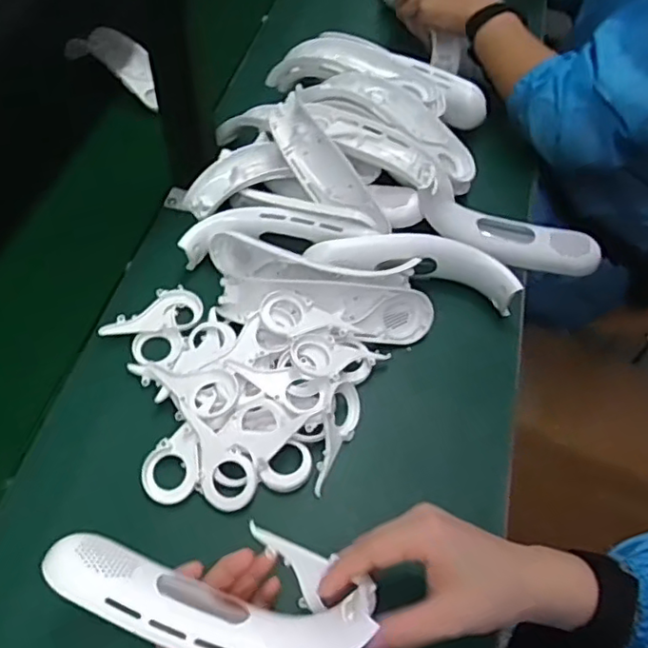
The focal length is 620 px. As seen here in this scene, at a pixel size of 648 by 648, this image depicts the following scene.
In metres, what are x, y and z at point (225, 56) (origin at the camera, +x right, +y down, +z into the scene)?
(-0.141, -0.380, 0.884)

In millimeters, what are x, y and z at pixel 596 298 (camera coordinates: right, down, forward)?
(444, -42, 1054)

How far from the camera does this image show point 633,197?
2.953 feet

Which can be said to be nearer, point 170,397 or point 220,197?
point 170,397

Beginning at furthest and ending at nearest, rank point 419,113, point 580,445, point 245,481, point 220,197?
point 580,445 → point 419,113 → point 220,197 → point 245,481

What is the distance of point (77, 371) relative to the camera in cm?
54.7

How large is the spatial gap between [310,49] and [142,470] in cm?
52.7

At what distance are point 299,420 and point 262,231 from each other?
0.699 feet

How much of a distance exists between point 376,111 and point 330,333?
281 millimetres

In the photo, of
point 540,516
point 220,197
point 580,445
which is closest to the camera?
point 220,197

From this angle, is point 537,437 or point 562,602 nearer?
point 562,602

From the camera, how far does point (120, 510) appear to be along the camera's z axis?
0.474 m

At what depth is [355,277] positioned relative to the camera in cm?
57.9

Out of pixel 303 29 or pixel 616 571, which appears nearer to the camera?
pixel 616 571

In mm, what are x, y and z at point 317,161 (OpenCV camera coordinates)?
(-8, -170, 656)

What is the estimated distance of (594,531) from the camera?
29.89 inches

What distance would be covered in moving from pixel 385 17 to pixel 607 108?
412mm

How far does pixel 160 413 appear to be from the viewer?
1.731 feet

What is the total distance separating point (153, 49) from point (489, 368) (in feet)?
1.412

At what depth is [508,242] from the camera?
672mm

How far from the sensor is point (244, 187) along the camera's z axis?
63.6cm

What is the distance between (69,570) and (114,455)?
0.484ft

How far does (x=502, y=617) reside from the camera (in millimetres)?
380
